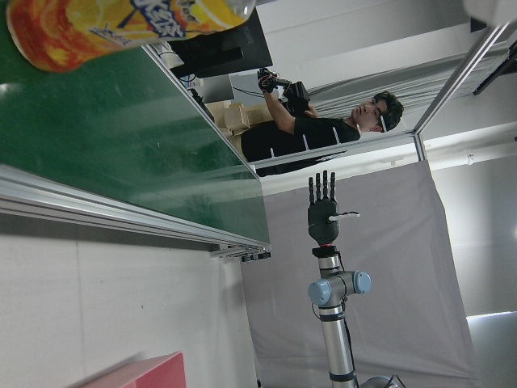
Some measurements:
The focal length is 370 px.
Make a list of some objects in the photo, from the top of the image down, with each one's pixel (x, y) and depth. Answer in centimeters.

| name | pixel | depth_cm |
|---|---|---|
| orange drink can | [54, 35] | 28.0 |
| gray curtain | [412, 325] | 157.3 |

